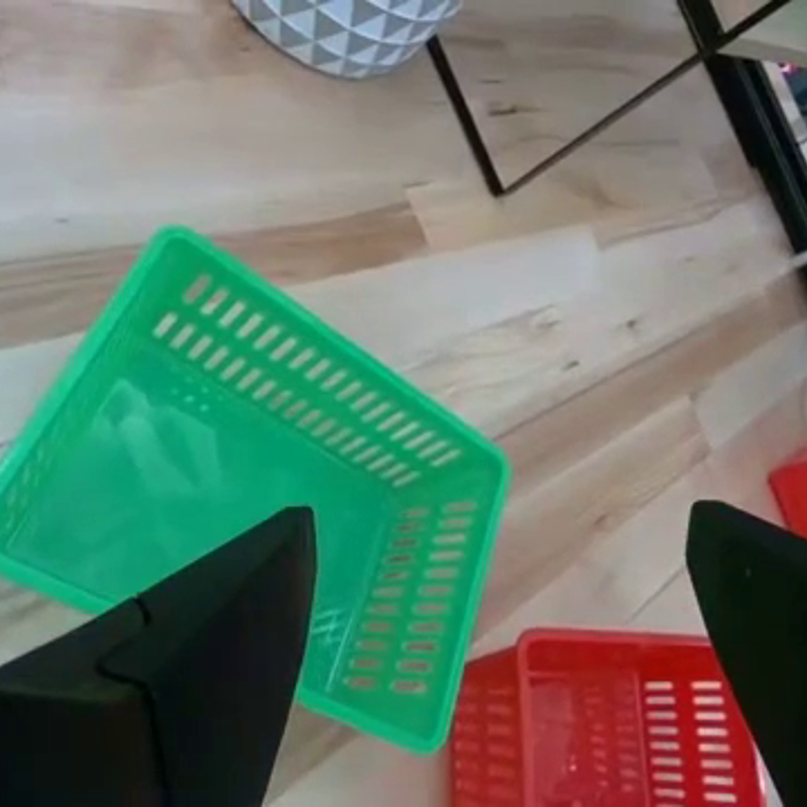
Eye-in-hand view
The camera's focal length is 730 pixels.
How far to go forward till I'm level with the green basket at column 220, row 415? I'd say 16.4 centimeters.
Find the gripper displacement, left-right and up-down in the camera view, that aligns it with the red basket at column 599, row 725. 7.0 centimeters to the right and 21.0 centimeters down should do it.
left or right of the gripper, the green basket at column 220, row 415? The answer is left.
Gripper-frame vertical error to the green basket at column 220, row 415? The gripper's vertical error to the green basket at column 220, row 415, expressed in its own frame, is 4.1 centimeters down.
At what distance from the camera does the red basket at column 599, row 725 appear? 35.4 centimeters, roughly.
